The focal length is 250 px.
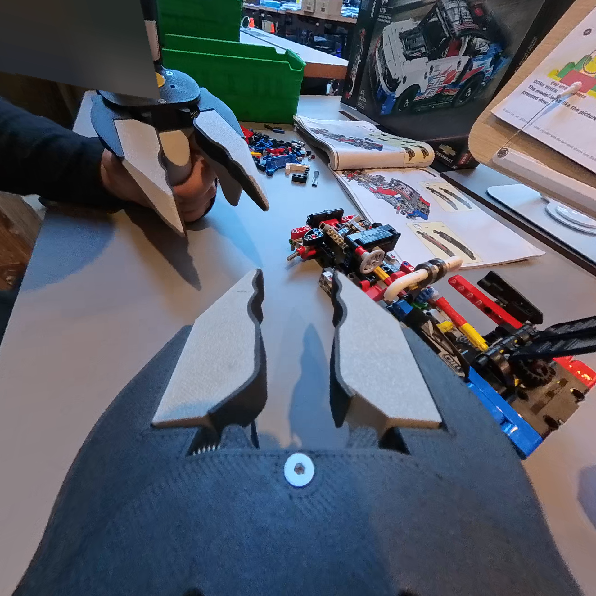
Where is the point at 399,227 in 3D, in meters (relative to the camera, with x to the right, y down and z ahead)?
(0.131, -0.092, 0.324)

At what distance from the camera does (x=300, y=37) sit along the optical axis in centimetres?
325.9

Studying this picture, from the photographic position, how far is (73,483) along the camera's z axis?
0.051 metres

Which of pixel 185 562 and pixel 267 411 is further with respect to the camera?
pixel 267 411

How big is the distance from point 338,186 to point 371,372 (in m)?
0.372

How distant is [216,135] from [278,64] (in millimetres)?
413

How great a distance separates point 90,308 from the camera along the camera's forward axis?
0.675ft

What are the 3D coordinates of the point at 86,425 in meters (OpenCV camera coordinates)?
(-0.129, 0.077, 0.152)

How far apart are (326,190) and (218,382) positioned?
0.363m

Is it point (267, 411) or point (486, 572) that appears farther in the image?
point (267, 411)

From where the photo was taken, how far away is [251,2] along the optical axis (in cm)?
477.8

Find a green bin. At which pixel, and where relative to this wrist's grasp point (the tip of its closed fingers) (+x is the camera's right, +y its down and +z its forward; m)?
[232, 77], offset (-0.124, -0.403, 0.320)

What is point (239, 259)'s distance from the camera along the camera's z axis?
0.261m

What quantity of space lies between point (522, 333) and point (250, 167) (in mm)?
220

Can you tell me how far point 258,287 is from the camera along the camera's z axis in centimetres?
12.0

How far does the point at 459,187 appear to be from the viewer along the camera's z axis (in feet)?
1.452

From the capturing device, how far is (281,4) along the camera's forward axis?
324.8 centimetres

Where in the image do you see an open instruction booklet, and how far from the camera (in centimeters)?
[419, 209], 36.0 centimeters

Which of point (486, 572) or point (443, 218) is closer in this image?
point (486, 572)
